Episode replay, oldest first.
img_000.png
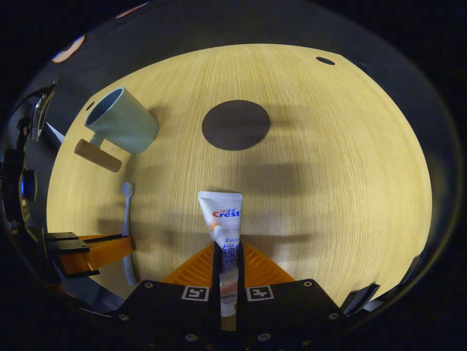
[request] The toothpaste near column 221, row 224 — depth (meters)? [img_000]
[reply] 0.139
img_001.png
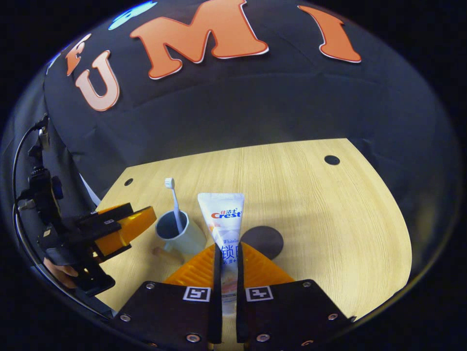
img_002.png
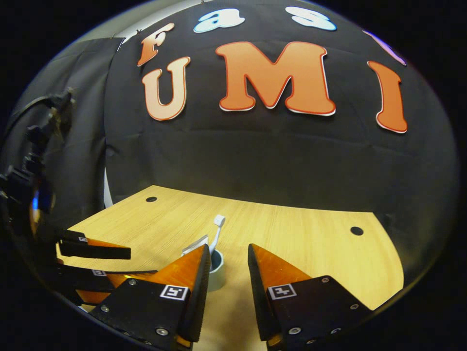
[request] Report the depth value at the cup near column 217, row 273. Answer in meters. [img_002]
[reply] 0.199
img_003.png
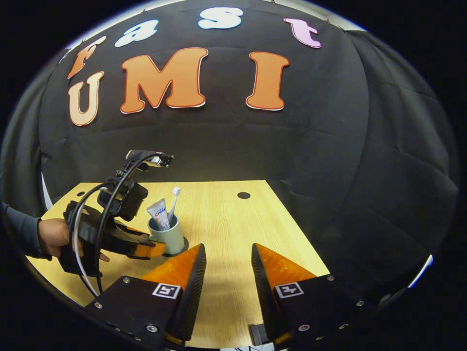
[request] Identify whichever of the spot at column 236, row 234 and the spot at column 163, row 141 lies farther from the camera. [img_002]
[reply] spot at column 163, row 141
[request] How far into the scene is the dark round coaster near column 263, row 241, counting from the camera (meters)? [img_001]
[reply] 0.292
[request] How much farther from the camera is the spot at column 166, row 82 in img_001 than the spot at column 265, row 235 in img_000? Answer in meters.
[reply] 0.230
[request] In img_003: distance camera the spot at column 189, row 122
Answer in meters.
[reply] 0.566
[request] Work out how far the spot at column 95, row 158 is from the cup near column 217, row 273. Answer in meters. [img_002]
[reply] 0.955
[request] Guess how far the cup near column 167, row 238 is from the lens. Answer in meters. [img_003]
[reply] 0.286
